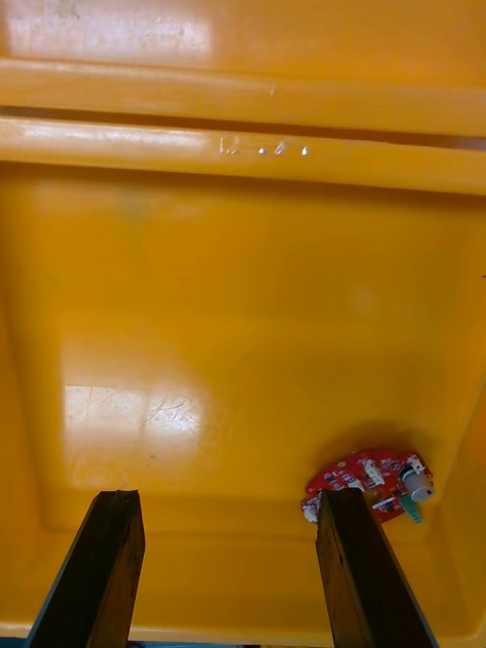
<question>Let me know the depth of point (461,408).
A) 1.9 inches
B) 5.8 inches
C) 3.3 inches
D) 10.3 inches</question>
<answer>D) 10.3 inches</answer>
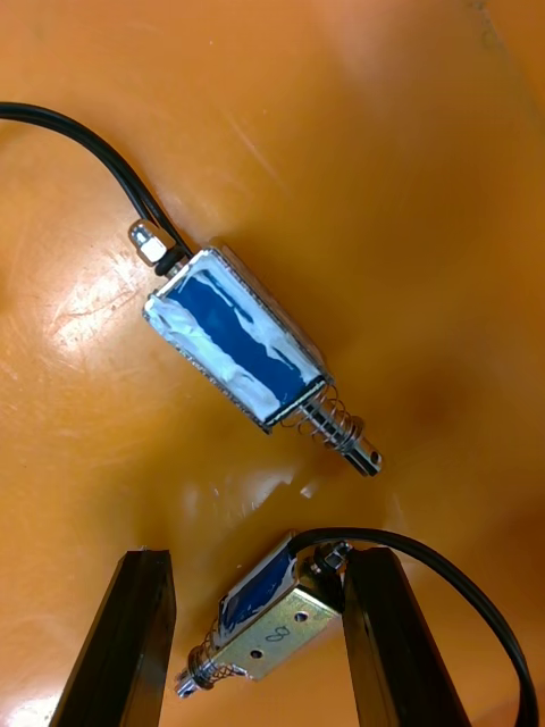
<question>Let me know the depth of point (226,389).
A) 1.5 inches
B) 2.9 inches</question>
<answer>B) 2.9 inches</answer>
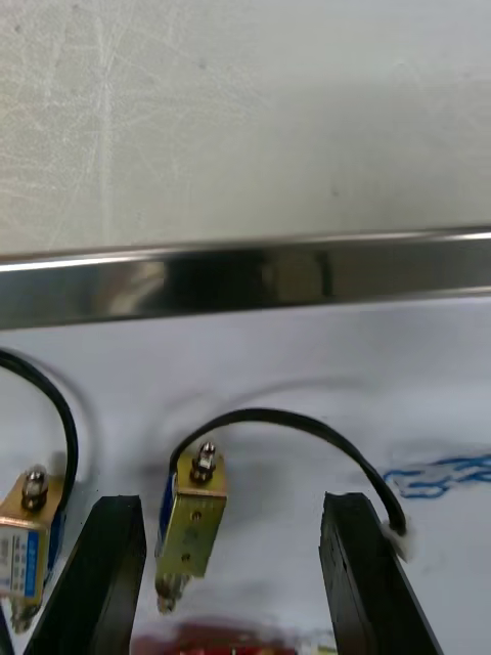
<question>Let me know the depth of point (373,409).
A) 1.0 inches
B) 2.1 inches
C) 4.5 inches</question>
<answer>C) 4.5 inches</answer>
